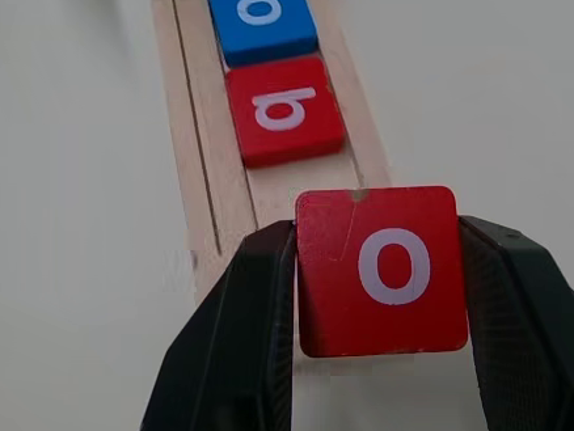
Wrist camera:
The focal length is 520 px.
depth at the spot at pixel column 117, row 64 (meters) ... 0.17
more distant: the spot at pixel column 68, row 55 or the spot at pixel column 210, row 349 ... spot at pixel column 68, row 55
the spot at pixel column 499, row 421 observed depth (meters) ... 0.08
